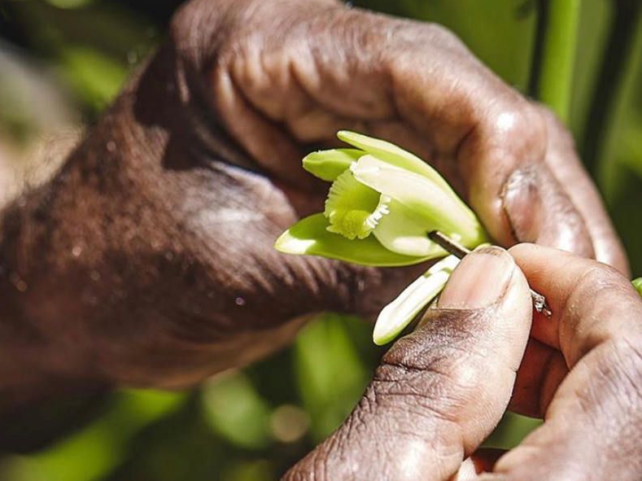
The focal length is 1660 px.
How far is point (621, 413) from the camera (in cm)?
29.3
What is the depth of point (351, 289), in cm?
41.5
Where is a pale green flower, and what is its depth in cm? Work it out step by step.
Location: (383, 219)
Opposite edges: (317, 153), (446, 282)
Apparent size = sqrt((446 - 317)^2 + (282 - 153)^2) = 182 px
Actual size ≈ 3.8 cm
Distance = focal length * actual size / apparent size = 1660 * 3.8 / 182 = 34.7 cm
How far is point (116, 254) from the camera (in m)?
0.435
